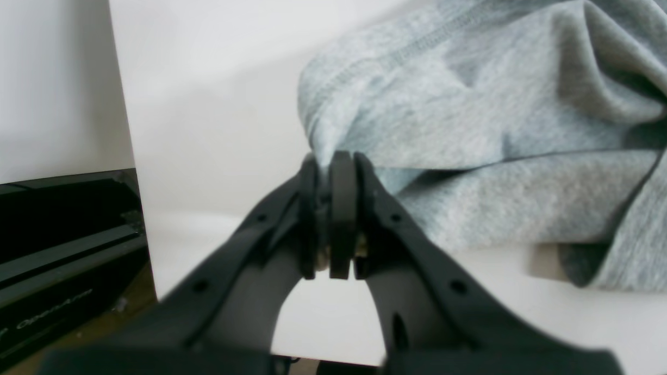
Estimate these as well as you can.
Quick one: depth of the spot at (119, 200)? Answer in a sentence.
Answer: That's 1081 millimeters.
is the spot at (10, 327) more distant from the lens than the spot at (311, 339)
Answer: Yes.
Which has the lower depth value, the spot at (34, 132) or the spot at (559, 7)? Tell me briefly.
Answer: Looks like the spot at (559, 7).
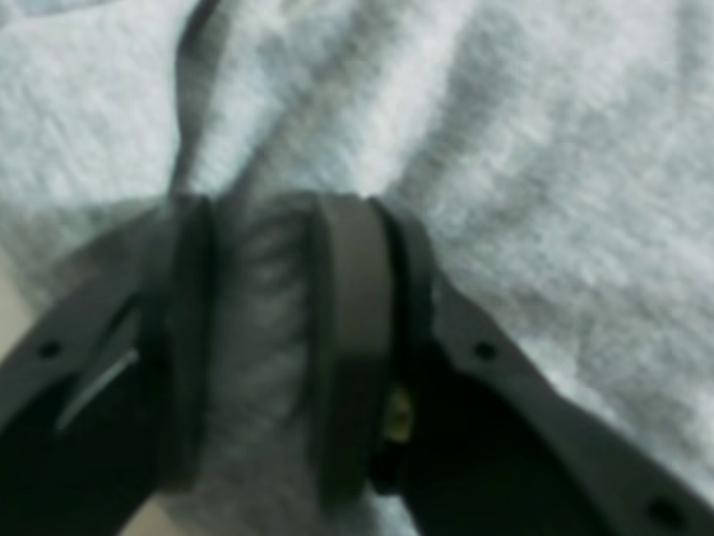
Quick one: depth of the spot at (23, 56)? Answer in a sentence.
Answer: That's 101 millimeters.
